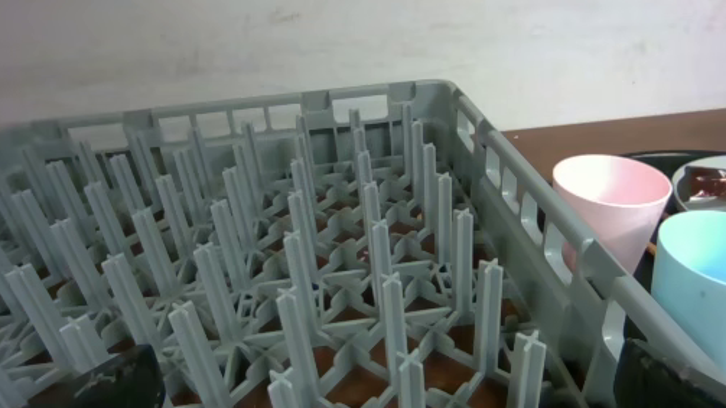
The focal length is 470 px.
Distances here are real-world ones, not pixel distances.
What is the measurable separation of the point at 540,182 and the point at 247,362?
0.23m

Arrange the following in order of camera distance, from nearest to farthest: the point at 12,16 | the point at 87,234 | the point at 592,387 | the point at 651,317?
the point at 651,317
the point at 592,387
the point at 87,234
the point at 12,16

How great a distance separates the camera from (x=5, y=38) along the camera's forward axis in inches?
21.50

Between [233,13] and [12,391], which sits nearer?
[12,391]

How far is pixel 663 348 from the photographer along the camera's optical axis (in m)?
0.18

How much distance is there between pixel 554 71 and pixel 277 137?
0.37 meters

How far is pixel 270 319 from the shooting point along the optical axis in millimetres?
345

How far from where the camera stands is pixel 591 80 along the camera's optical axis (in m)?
0.60

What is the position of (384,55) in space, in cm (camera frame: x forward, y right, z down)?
(57.6, 2.8, -18.3)

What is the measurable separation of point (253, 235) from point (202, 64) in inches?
10.59

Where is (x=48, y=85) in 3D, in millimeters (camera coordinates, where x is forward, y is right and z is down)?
(573, -371, -140)

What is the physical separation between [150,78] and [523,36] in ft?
1.50

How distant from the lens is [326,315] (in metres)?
0.33

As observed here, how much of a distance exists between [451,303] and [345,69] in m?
0.36

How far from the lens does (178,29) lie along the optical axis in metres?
0.55

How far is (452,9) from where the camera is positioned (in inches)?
21.81

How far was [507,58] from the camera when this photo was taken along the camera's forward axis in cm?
58.6

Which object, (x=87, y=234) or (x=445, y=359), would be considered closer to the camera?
(x=445, y=359)

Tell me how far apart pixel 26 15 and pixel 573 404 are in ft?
2.13

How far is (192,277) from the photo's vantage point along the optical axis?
1.325ft

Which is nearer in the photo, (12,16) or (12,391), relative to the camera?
(12,391)

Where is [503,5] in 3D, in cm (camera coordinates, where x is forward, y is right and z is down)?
(55.5, 17.0, -24.1)

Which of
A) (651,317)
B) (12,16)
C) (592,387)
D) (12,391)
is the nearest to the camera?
(651,317)
